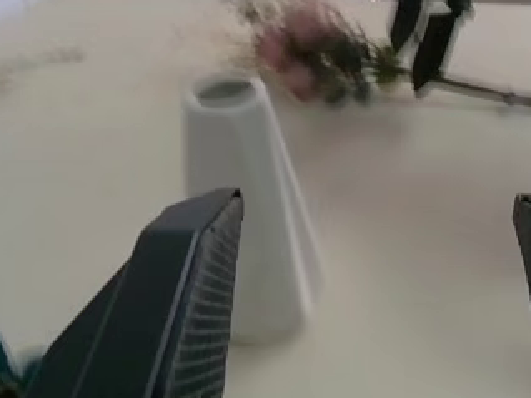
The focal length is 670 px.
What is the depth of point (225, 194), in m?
0.101
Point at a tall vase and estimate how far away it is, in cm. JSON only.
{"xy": [237, 149], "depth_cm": 31.2}
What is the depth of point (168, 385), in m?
0.063
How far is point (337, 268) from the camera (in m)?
0.412
